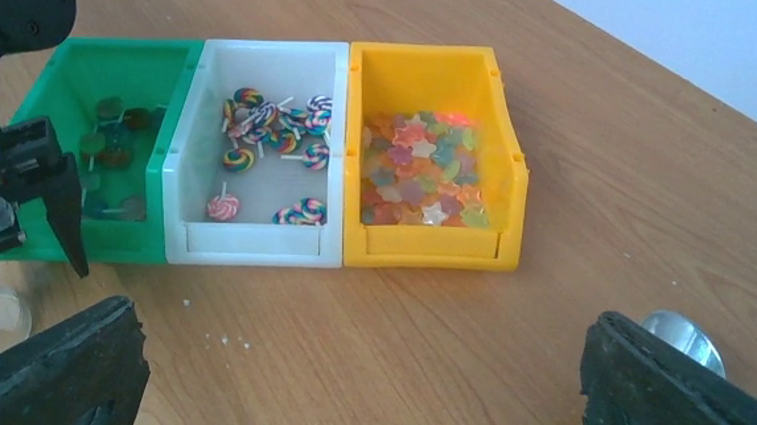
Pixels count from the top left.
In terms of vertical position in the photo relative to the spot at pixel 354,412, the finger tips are further up.
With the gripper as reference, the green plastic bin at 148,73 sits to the left.
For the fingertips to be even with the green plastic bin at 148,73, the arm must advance 36 centimeters.
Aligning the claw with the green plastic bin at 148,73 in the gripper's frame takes 19 centimeters to the left and 6 centimeters down.
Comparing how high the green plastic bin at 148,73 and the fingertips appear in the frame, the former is higher.
